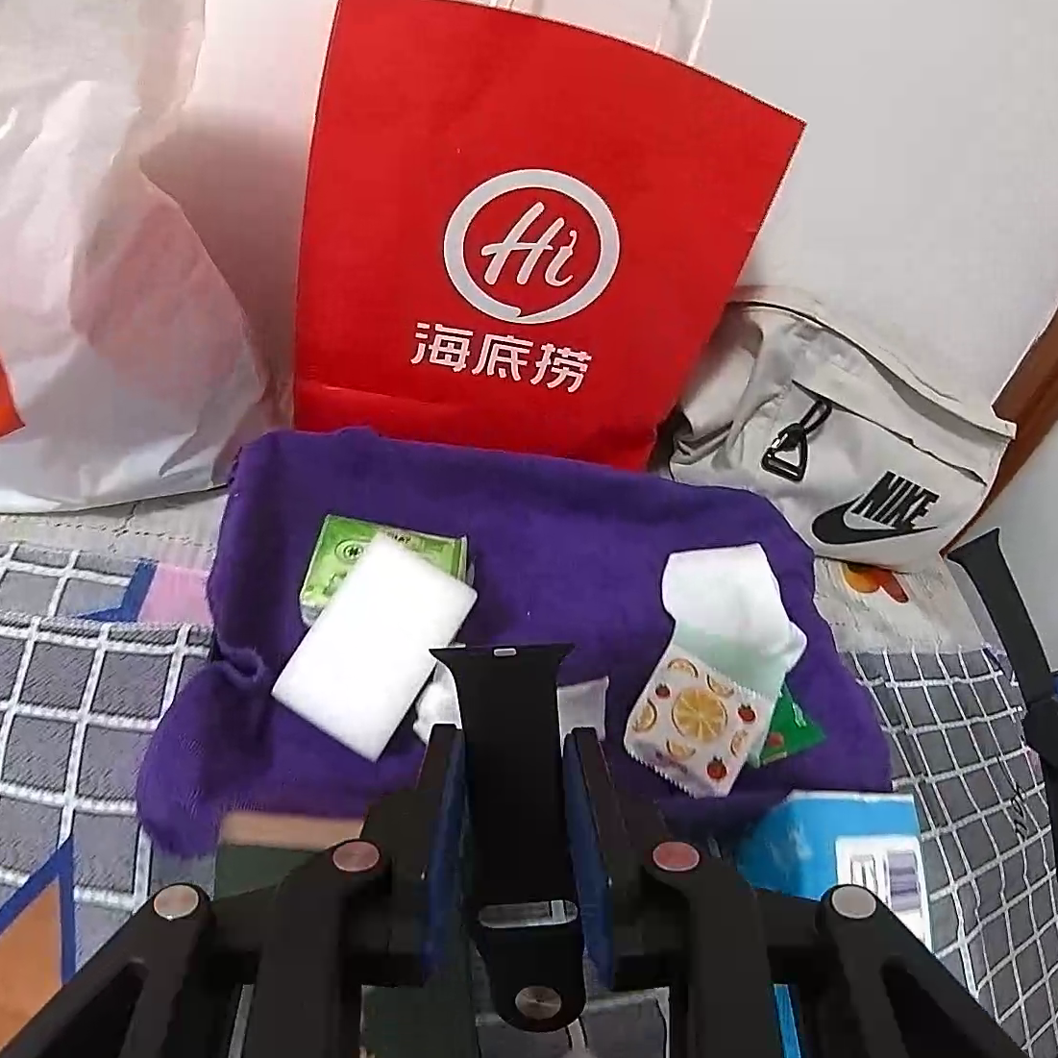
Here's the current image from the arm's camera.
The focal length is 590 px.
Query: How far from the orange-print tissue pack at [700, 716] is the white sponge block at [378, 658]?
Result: About 157 millimeters apart.
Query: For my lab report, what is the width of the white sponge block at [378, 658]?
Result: Just about 51 millimeters.
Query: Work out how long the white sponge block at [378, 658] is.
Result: 79 millimeters or so.
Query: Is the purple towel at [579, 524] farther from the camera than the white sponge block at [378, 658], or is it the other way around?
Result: The purple towel is deeper.
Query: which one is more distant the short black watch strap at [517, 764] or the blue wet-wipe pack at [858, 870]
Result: The blue wet-wipe pack is further.
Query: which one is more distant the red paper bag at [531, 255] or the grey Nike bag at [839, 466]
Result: Probably the grey Nike bag.
